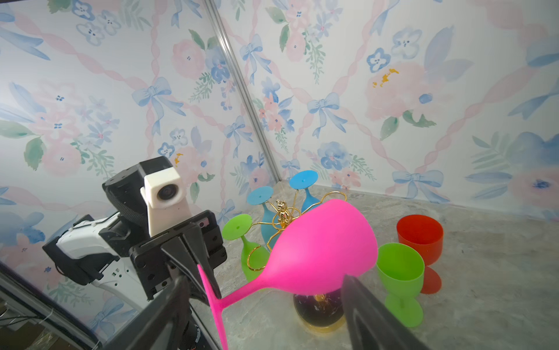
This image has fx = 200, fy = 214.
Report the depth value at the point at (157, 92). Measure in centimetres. 72.9 centimetres
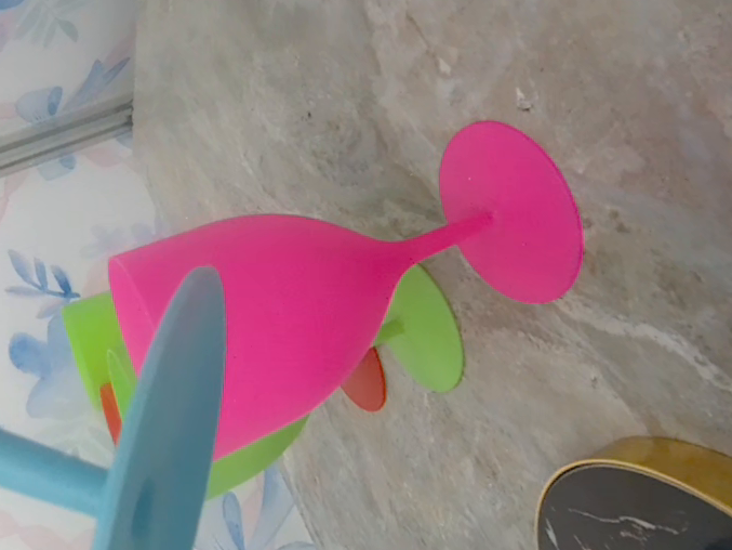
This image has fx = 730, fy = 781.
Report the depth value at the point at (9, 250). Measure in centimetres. 78.0 centimetres
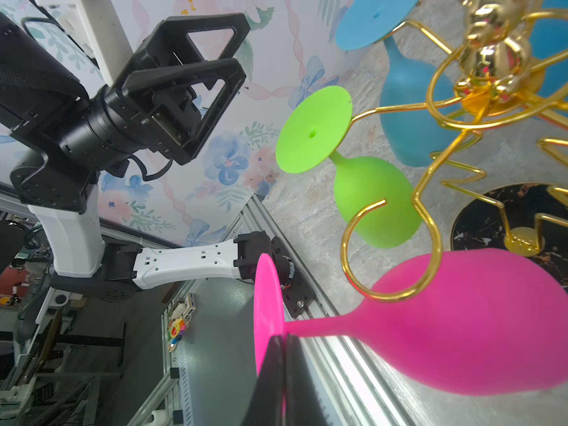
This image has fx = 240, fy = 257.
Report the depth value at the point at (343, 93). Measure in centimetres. 18.8 centimetres
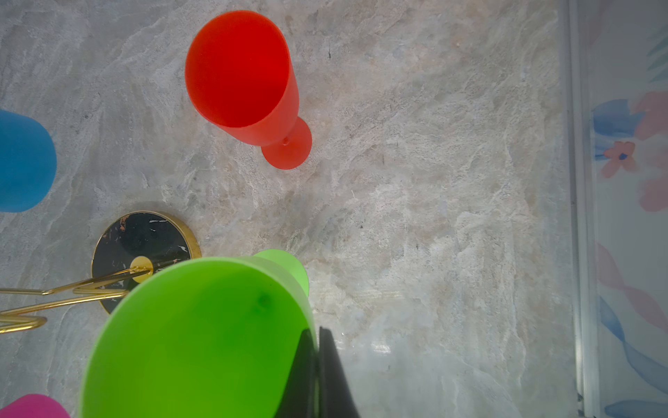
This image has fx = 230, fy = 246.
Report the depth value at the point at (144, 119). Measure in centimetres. 35.8 centimetres
